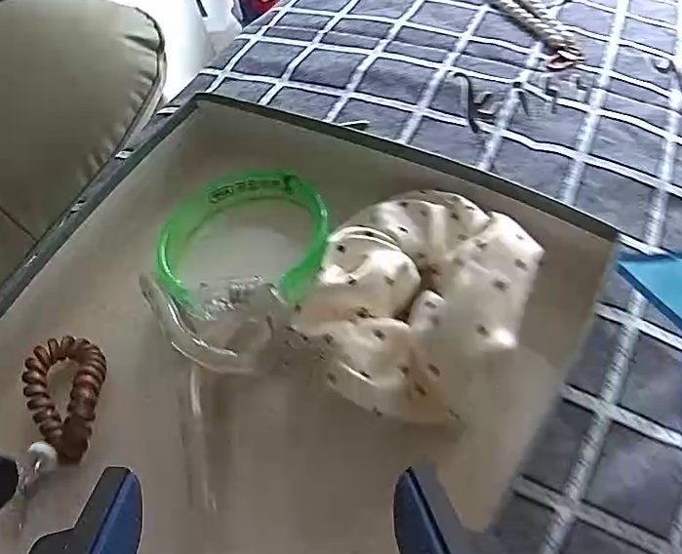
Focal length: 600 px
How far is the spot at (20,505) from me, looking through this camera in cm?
20
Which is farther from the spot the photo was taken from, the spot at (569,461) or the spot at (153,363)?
spot at (153,363)
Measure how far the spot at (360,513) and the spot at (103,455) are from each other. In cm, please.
10
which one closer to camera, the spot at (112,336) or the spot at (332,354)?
spot at (332,354)
